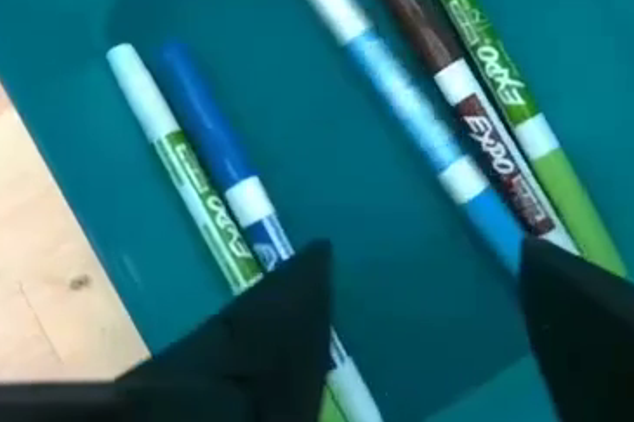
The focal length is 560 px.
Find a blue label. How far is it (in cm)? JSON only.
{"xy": [436, 139], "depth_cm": 18.2}
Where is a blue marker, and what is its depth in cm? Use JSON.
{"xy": [204, 125], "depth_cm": 16.8}
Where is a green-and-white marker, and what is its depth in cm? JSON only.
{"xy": [528, 125], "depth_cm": 18.3}
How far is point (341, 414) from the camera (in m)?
0.165
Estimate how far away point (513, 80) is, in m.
0.182
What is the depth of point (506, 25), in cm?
18.7
